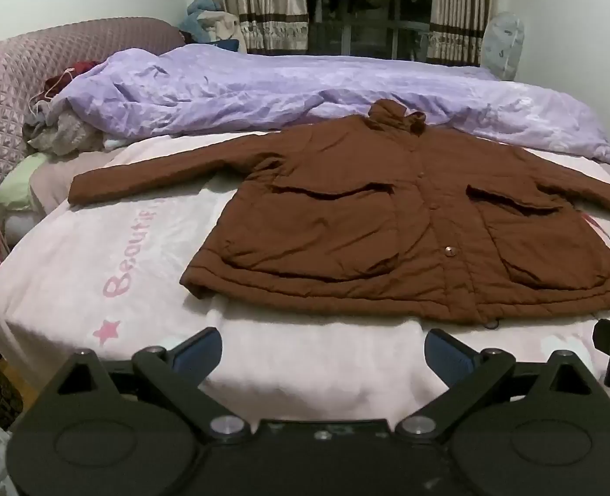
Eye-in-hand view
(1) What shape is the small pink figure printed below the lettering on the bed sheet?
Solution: It is shaped like a five-pointed star.
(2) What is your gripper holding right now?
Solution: Nothing.
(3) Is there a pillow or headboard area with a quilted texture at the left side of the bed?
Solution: Yes, a quilted headboard.
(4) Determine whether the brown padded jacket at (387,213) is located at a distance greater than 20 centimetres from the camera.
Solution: yes
